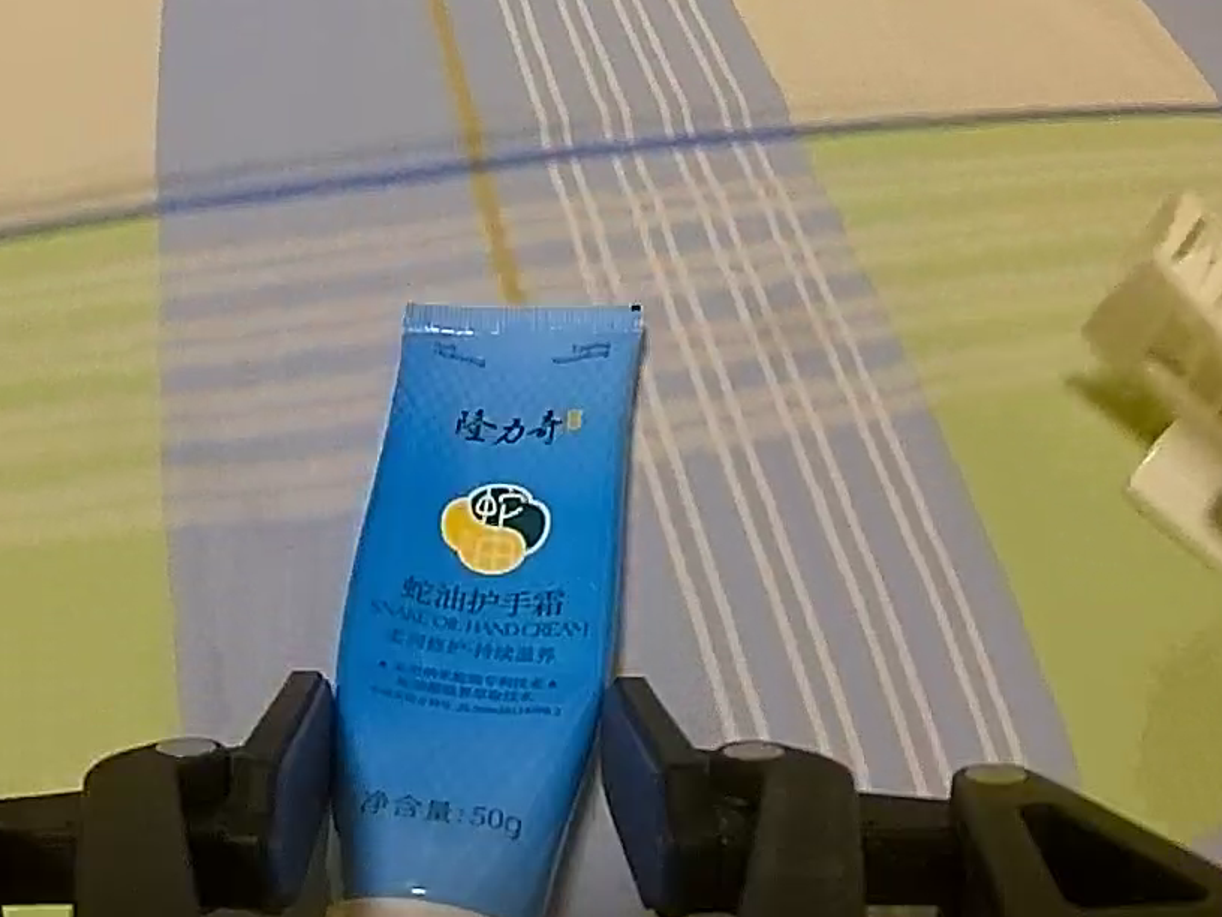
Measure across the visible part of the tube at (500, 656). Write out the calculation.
Real span ≈ 3.9 cm
Edges: (339, 641), (608, 666)
Apparent span = √((608 − 339)² + (666 − 641)²) = 270 px
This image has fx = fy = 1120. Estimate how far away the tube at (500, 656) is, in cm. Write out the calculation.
Depth = focal length × real span / apparent span = 1120 × 3.9 / 270 = 16.2 cm
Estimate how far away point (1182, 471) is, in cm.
19.5
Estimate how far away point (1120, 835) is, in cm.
7.7
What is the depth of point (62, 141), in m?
0.239
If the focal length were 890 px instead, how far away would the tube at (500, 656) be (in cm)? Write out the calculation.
Depth = focal length × real span / apparent span = 890 × 3.9 / 270 = 12.9 cm
